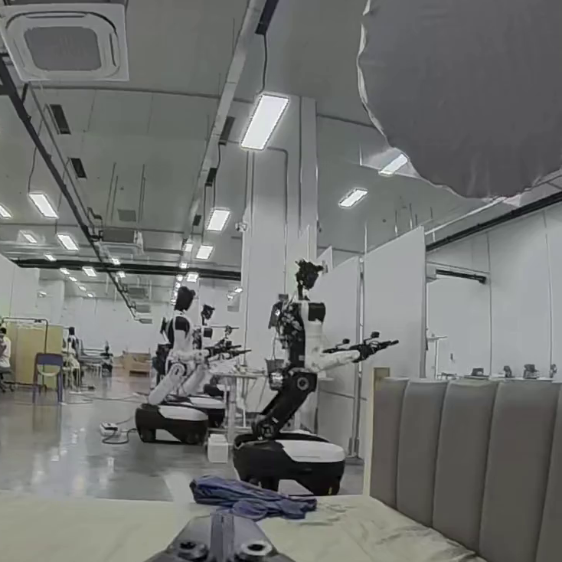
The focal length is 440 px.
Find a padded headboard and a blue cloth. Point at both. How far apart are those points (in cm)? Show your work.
Padded headboard: pixel (510, 458), depth ≈ 67.5 cm
Blue cloth: pixel (255, 502), depth ≈ 106.7 cm
Offset in the image plane ≈ 48.9 cm
Depth offset = 106.7 - 67.5 = 39.2 cm
Straight-line distance = √(offset in the image plane² + depth offset²) = √(48.9² + 39.2²) = 62.7 cm
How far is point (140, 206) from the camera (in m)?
8.742
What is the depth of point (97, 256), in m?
8.246
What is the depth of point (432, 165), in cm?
121.7
